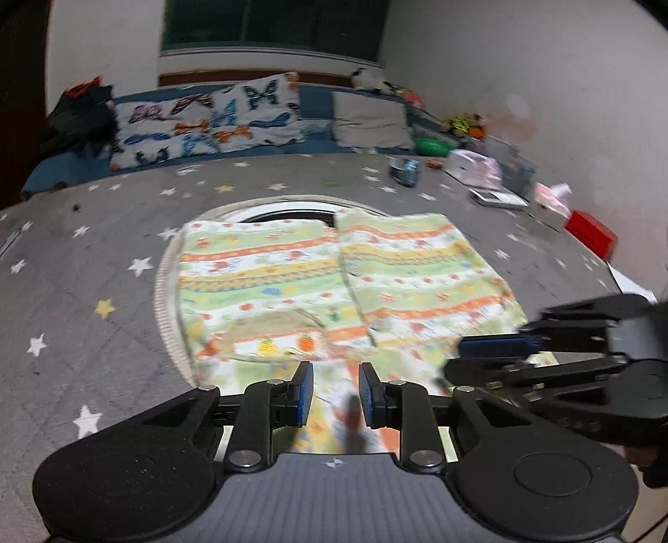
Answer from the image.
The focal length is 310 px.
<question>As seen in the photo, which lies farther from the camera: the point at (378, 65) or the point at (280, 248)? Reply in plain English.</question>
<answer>The point at (378, 65).</answer>
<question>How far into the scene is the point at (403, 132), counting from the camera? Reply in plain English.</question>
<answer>79.3 in, roughly.</answer>
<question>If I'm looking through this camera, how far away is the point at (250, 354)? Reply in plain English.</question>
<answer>About 8.0 in from the camera.</answer>
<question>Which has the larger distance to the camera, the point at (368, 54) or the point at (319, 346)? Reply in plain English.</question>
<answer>The point at (368, 54) is farther.</answer>
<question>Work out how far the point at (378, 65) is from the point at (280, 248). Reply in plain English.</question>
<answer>That's roughly 123.3 in.</answer>
